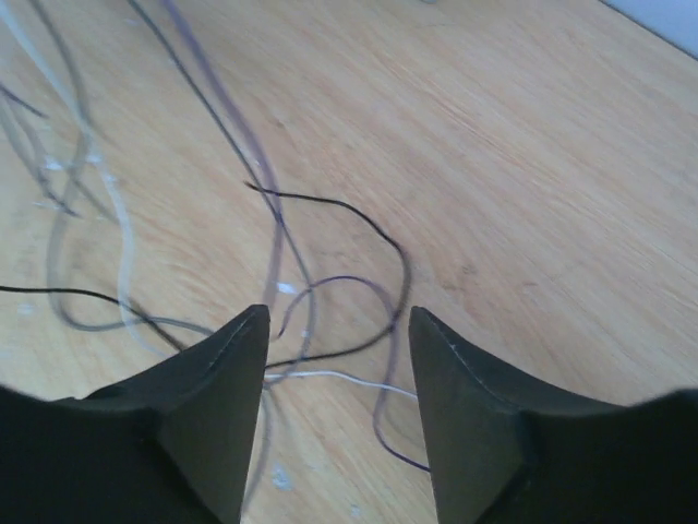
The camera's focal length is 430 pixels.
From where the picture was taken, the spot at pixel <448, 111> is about 36.4 cm away.
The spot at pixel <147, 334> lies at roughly 27.3 cm from the camera.
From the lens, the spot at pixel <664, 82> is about 39.5 cm away.
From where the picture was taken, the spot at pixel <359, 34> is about 39.5 cm away.
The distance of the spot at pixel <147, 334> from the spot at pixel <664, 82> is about 49.0 cm.
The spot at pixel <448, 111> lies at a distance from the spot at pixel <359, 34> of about 11.6 cm.
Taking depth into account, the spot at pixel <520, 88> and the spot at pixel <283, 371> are 31.7 cm apart.
